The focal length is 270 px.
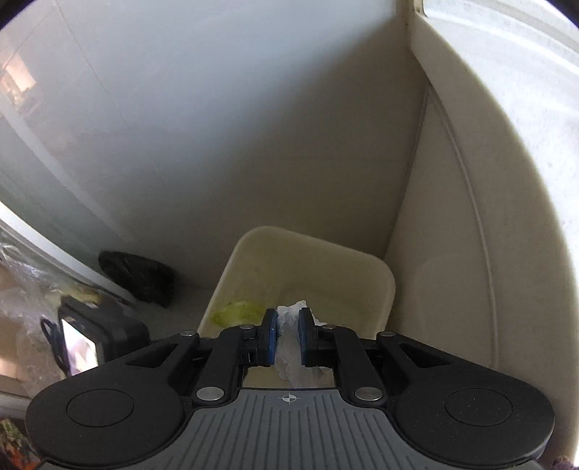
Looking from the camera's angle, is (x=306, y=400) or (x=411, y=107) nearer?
(x=306, y=400)

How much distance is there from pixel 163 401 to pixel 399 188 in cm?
36.6

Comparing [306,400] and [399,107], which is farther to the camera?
[399,107]

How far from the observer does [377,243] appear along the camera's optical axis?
1.565 feet

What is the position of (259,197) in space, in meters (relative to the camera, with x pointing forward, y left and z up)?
(0.398, 0.048, 0.082)

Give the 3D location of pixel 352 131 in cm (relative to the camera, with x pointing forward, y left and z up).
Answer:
(27.3, -6.7, 13.4)

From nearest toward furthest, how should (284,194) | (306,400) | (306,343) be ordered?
(306,400), (306,343), (284,194)

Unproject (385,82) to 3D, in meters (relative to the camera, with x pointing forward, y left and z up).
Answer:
(0.210, -0.091, 0.164)

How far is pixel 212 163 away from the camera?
1.104 feet

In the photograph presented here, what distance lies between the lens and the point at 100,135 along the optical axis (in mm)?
284

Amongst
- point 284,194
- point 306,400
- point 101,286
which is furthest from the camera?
point 101,286

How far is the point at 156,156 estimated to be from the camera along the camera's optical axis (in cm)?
32.4

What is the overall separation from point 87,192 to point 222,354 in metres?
0.526

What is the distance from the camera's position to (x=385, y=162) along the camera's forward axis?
1.006ft

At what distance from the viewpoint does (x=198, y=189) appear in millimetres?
389

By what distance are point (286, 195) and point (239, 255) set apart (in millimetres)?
112

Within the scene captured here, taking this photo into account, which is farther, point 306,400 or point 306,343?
point 306,343

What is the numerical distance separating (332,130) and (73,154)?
40.8 centimetres

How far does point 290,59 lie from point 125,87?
186mm

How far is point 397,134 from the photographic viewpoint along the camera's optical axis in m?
0.266

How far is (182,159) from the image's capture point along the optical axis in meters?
0.331

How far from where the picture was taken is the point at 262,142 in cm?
29.6

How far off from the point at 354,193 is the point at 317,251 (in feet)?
0.318
